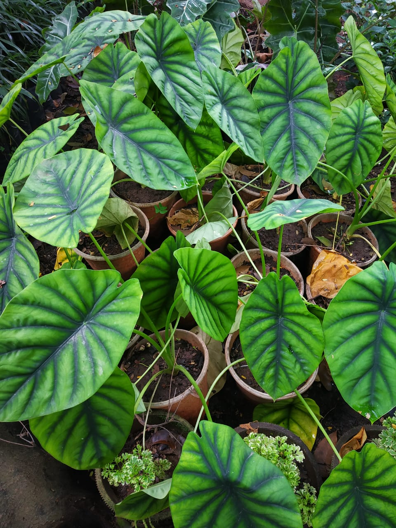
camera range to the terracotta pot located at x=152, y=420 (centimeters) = 97.4
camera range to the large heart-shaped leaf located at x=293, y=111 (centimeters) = 95.9
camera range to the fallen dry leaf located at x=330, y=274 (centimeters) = 120.3
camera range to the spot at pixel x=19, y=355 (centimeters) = 67.0
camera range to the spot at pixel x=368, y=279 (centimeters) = 75.0
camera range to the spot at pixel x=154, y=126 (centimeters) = 89.8
